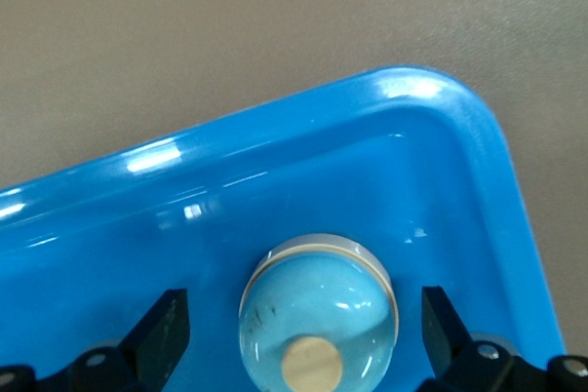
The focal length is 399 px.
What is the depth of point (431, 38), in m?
0.16
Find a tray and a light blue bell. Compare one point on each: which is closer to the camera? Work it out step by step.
Tray: pixel (308, 158), depth ~ 16.3 cm
Light blue bell: pixel (319, 313), depth ~ 13.3 cm
Depths: 13.3 < 16.3
Answer: light blue bell
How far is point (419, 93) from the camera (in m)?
0.13
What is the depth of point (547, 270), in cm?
16.6
